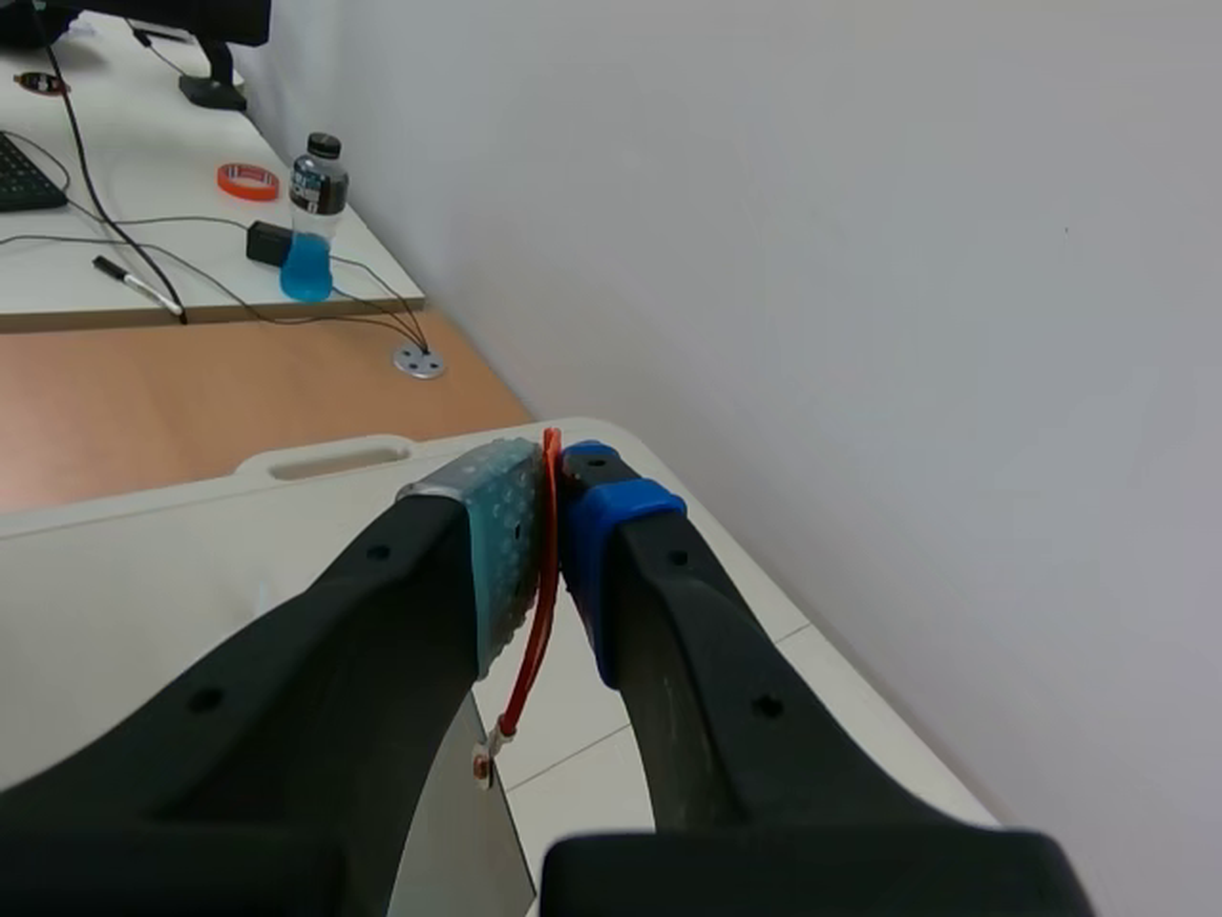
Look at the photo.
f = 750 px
After a horizontal flip (left swapped with right), which half of the image would the bottle located at (319,180) be in, left or right?
right
To centre the blue solution in the next shot, should the wrist yaw right or left?
left
If arms enter from the left and right edges of the photo and the nearer arm always does the grasp, should the right arm take the bottle located at (319,180)?
no
